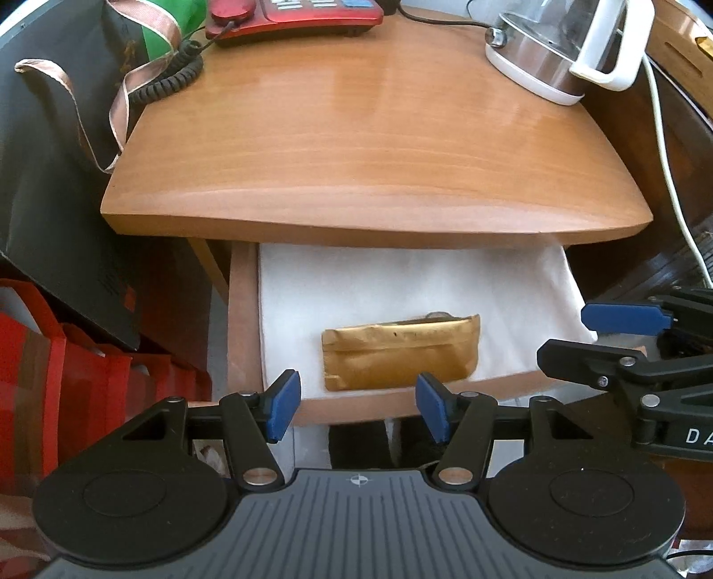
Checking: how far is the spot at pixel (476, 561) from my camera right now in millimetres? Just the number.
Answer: 37
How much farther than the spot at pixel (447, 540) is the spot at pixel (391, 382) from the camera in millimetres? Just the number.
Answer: 233
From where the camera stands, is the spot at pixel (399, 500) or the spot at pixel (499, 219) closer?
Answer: spot at pixel (399, 500)
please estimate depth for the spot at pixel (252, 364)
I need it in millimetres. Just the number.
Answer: 236
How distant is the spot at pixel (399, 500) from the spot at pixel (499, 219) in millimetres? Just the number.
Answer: 185
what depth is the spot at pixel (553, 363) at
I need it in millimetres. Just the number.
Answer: 133
